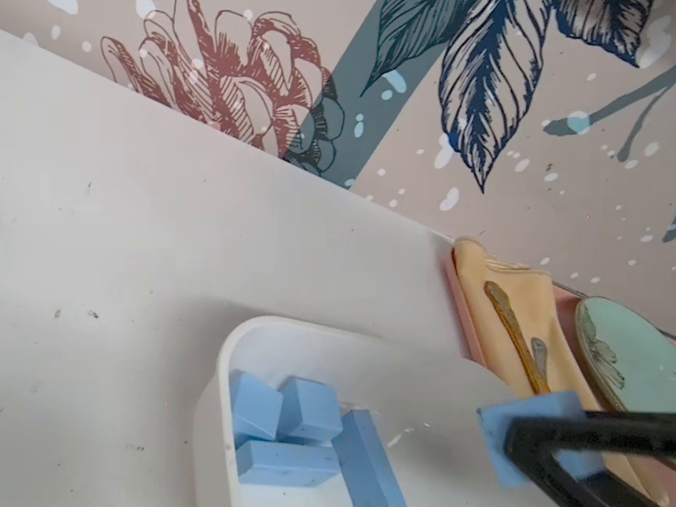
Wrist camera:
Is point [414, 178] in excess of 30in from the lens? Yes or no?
no
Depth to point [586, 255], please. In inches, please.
about 30.4in
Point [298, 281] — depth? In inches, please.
about 18.2in
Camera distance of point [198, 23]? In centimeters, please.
about 49.2cm
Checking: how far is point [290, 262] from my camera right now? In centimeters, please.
about 47.3cm
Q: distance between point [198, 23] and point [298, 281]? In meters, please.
about 0.246m
